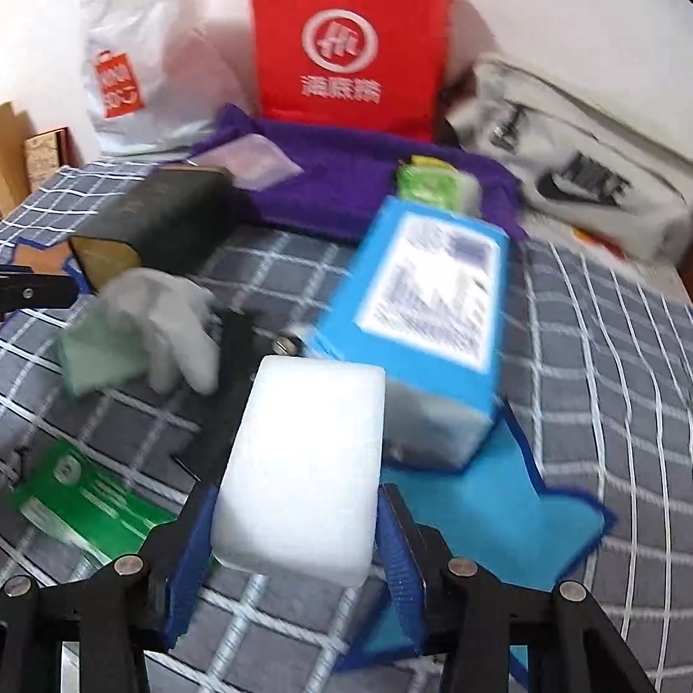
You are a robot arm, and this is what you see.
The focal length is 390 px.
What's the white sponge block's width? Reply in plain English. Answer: For the white sponge block, the width is 4.6cm.
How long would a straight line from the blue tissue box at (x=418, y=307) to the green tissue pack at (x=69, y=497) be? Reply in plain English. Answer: distance from the blue tissue box at (x=418, y=307) to the green tissue pack at (x=69, y=497) is roughly 20.9cm
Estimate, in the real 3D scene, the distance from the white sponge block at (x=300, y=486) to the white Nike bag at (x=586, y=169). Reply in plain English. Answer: The distance from the white sponge block at (x=300, y=486) to the white Nike bag at (x=586, y=169) is 45.5cm.
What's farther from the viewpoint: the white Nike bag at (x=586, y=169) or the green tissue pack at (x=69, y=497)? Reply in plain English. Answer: Between the white Nike bag at (x=586, y=169) and the green tissue pack at (x=69, y=497), the more distant from the lens is the white Nike bag.
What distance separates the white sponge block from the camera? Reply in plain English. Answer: The range from the camera to the white sponge block is 11.1cm.
